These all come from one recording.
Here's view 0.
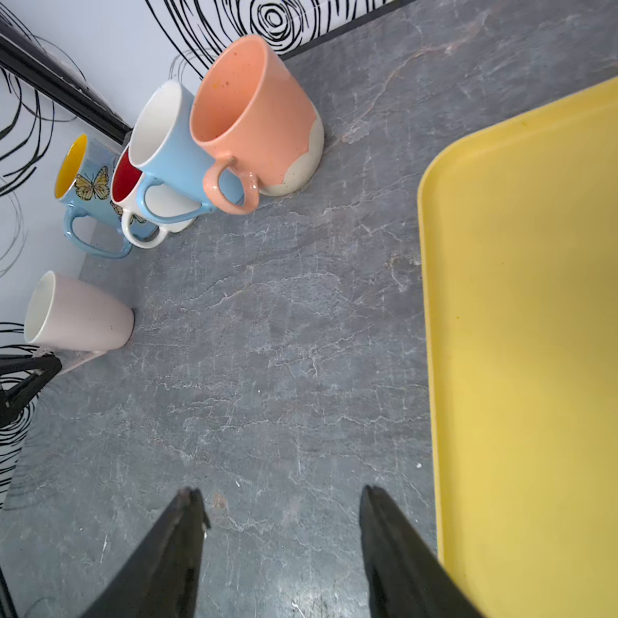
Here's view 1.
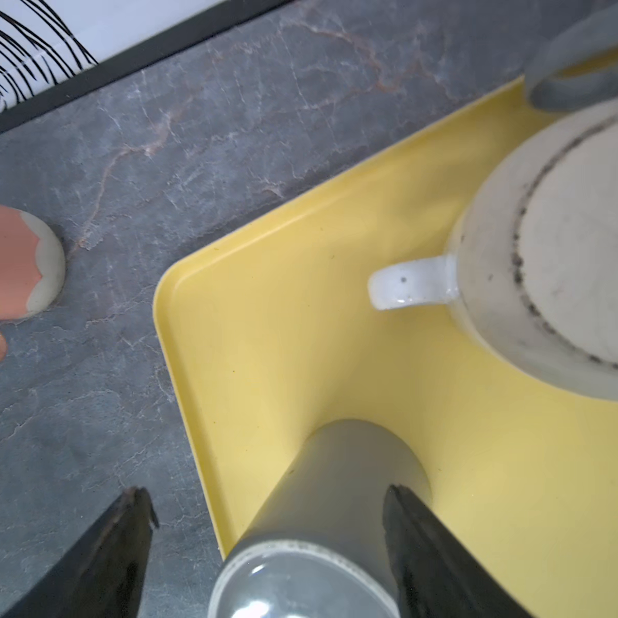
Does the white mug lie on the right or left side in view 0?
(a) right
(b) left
(b) left

